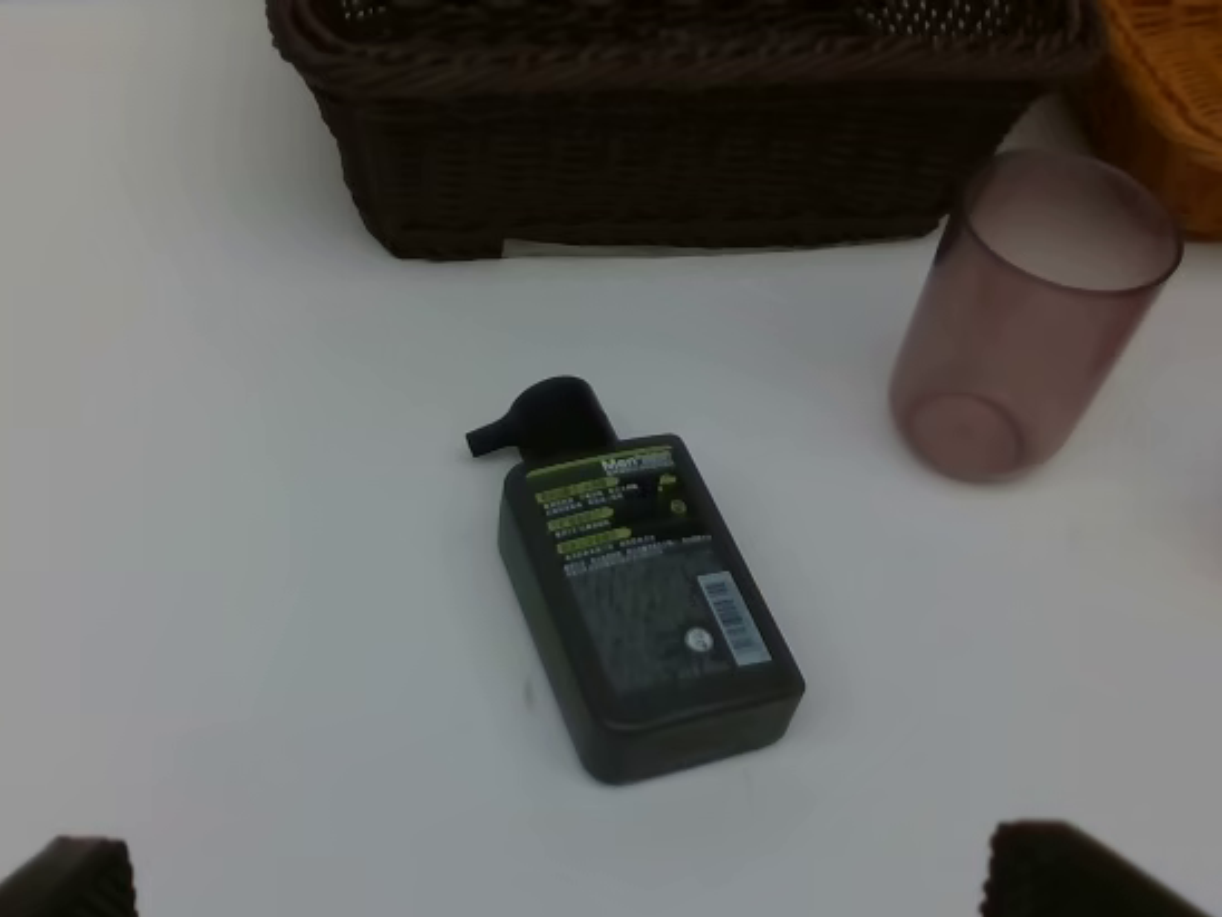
<question>How much jaw opening does the dark green flask at column 641, row 603 require? Reply in plain English.</question>
<answer>Side to side, the width of the dark green flask at column 641, row 603 is about 6.7 cm.</answer>
<question>Camera distance of the dark green flask at column 641, row 603? Reply in plain English.</question>
<answer>The camera sees the dark green flask at column 641, row 603 at a depth of 39.5 cm.</answer>
